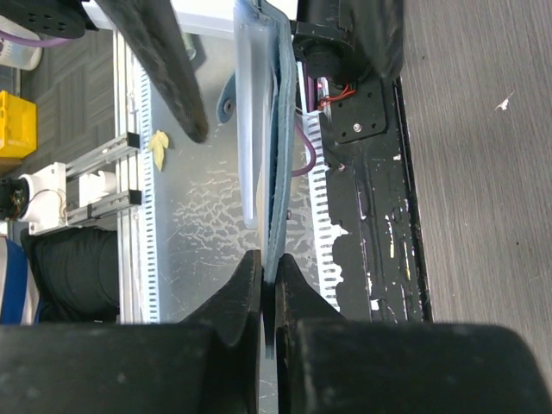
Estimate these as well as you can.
Please report the distance between the lens and the surface at <435, 355>. I need it in inches. Return JSON. -> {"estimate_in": 1.3}
Can you see whether the surface at <363, 159> or the surface at <158, 200> is farther from the camera? Return JSON. -> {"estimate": "surface at <158, 200>"}
Is distance camera to the surface at <520, 191> smaller than 6 inches? Return JSON. -> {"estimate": false}
Depth estimate for the surface at <426, 104>, please. I need it in inches. Return JSON. -> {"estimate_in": 16.8}
What's the range from the camera to the surface at <398, 220> (inches)? Return JSON. -> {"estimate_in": 17.2}
how far the surface at <398, 220> from the surface at <158, 200>
I need it in inches. Return JSON. -> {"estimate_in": 17.7}
